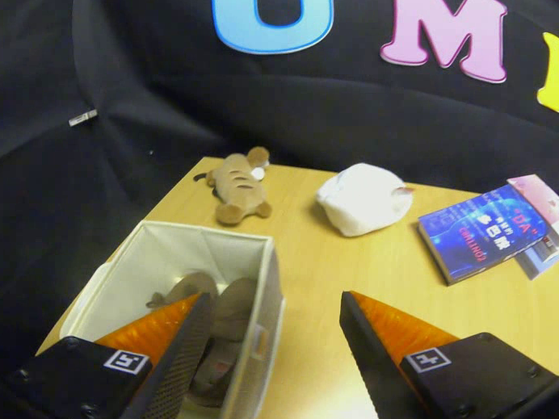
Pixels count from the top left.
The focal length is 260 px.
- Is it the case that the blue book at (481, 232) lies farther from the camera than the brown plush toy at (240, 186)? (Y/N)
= N
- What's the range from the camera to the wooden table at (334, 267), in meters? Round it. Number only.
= 0.46
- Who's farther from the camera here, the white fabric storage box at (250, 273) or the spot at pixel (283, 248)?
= spot at pixel (283, 248)
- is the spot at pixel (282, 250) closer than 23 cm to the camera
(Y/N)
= N
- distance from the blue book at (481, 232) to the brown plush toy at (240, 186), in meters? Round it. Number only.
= 0.51
